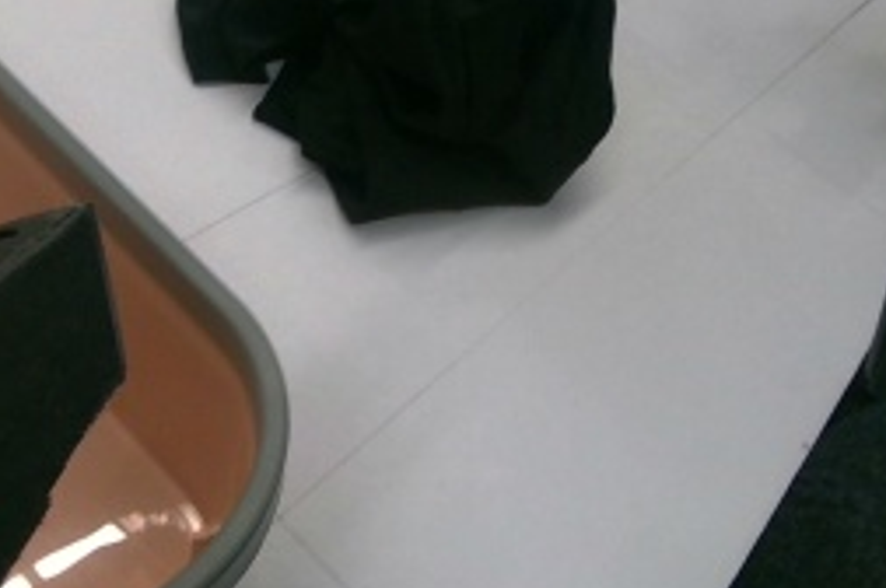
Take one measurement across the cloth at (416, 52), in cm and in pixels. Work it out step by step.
Physical span ≈ 16.5 cm
Endpoints: (183, 52), (611, 52)
Apparent span = 611 − 183 = 428 px
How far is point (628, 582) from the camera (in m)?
0.223
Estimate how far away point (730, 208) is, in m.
0.337
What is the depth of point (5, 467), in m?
0.068
